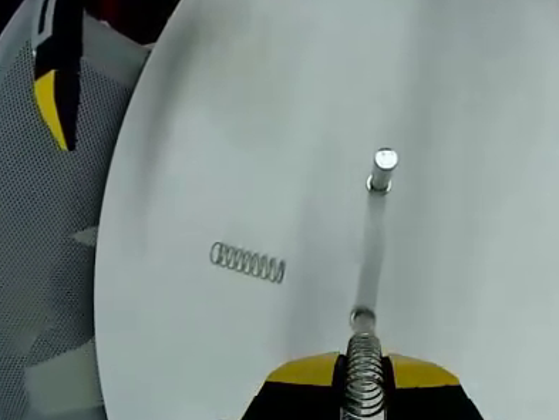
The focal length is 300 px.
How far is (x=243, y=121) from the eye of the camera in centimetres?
22.9

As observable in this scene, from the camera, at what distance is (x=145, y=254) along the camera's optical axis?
0.771 ft

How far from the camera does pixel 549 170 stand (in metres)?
0.16

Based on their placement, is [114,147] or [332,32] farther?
[114,147]

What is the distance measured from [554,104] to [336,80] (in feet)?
0.63

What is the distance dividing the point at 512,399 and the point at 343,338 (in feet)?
0.48

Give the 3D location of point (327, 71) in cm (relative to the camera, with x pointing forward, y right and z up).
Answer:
(21.8, 3.3, 10.9)

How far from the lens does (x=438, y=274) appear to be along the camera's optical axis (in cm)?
17.6

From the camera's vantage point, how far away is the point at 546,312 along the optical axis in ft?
0.48

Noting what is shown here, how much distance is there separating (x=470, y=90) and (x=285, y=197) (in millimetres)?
166

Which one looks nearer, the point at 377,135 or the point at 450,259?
the point at 450,259

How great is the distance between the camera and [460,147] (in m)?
0.18

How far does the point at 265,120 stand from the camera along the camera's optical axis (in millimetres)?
224

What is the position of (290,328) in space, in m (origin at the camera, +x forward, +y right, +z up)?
(0.196, 0.005, -0.080)

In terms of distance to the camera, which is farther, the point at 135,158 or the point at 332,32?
the point at 135,158

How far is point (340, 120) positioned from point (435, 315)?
0.15m

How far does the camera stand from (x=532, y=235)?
16.0cm

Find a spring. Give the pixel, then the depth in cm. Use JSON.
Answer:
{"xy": [363, 380], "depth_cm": 9.3}
